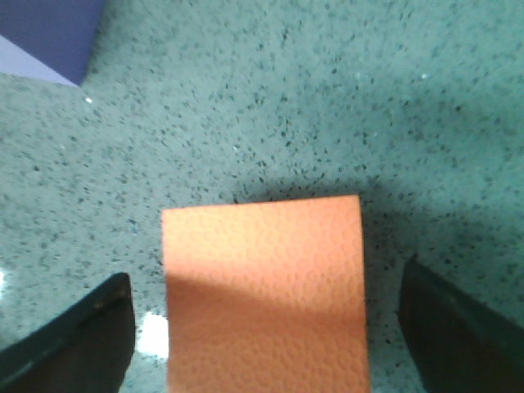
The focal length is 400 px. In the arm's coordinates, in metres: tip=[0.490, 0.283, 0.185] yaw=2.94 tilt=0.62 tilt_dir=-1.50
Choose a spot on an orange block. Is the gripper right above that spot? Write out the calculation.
Orange block: pixel (266, 307)
Going straight down, the gripper lands at: (269, 297)
Error right in the image ≈ 0.001 m
Error up in the image ≈ -0.003 m
Image right, in the arm's axes = (cos(yaw), sin(yaw)) = (cos(2.94), sin(2.94)) = (-0.980, 0.200)
Image up, in the arm's axes = (-sin(yaw), cos(yaw)) = (-0.200, -0.980)
Move = error right * image right + error up * image up = 0.001 * (-0.980, 0.200) + (-0.003) * (-0.200, -0.980) = (0.000, 0.003) m
New position = tip + move = (0.490, 0.283) + (0.000, 0.003) = (0.490, 0.286) m
Length of the move = sqrt(0.000^2 + 0.003^2) = 0.003 m
Lined up (within 0.02 m)? 0.003 < 0.02, so yes
